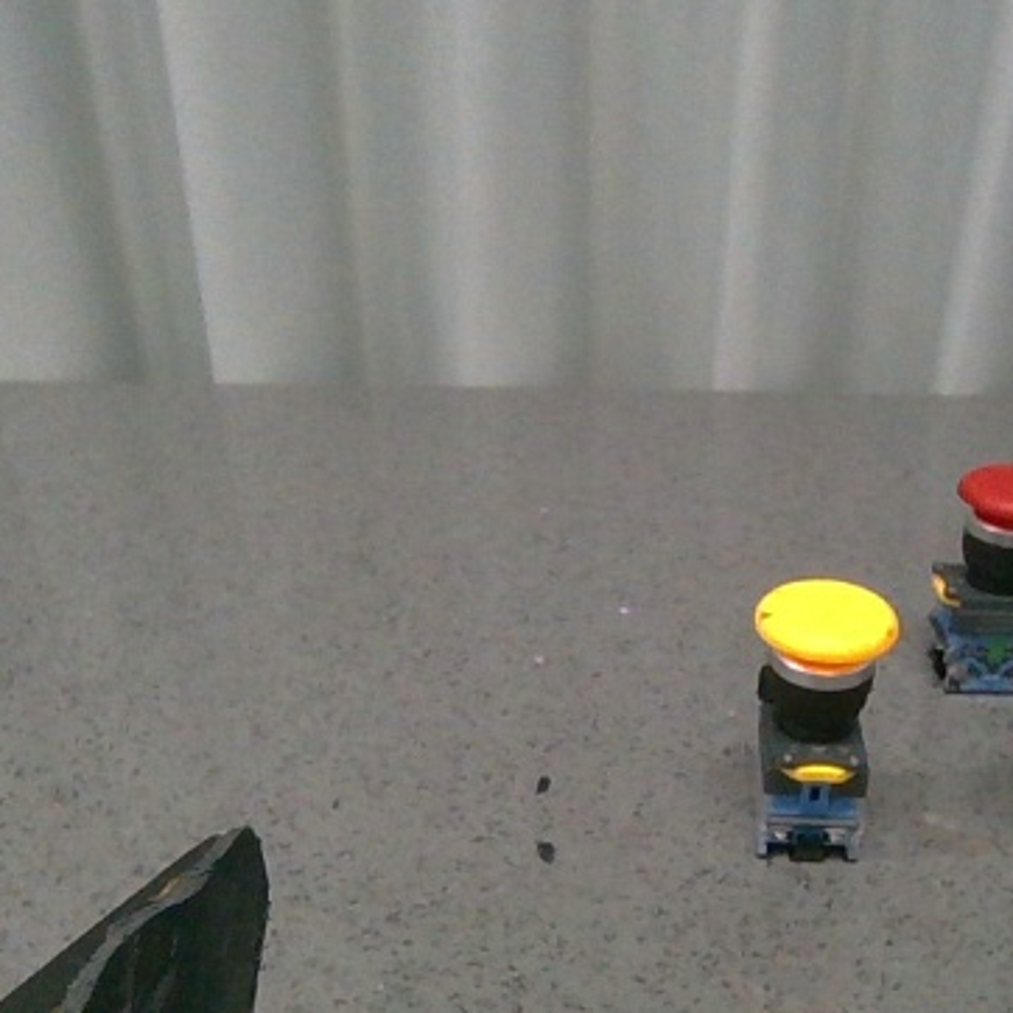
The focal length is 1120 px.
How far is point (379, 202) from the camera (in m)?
0.67
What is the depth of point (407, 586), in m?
0.47
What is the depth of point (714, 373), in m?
0.69
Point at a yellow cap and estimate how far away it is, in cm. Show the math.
Location: (840, 625)
Endpoints: (756, 624), (896, 624)
Apparent size = 896 - 756 = 140 px
Actual size ≈ 3.7 cm
Distance = focal length × actual size / apparent size = 1120 × 3.7 / 140 = 29.6 cm
